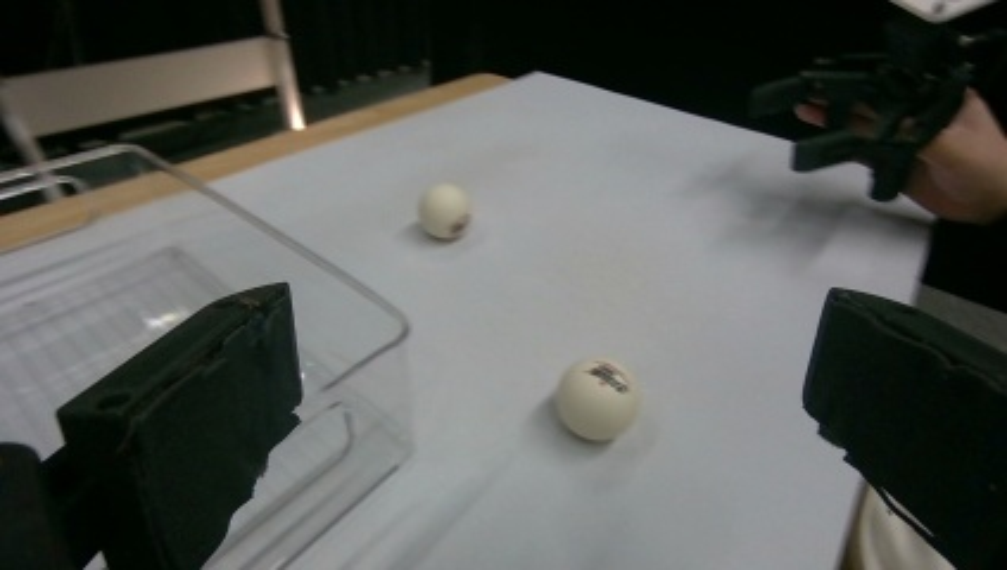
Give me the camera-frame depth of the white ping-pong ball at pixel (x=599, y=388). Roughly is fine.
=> 24 centimeters
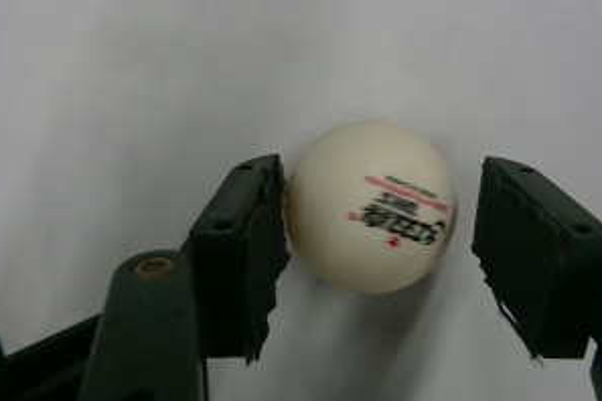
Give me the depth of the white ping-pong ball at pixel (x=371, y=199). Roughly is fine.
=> 9 centimeters
